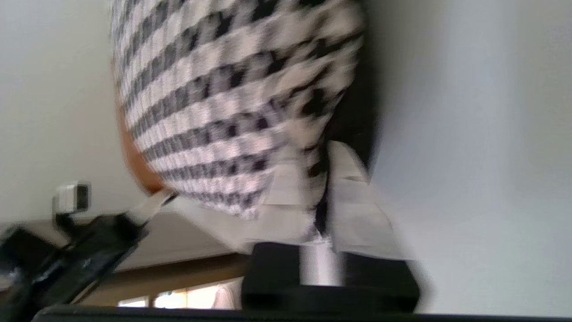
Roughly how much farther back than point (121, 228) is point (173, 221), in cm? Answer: 19.9
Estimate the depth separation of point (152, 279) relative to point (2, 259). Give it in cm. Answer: 21.4
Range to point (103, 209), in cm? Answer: 52.7
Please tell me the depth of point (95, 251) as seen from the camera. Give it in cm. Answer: 40.4
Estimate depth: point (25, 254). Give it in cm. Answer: 39.3
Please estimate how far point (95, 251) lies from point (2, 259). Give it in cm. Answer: 10.8
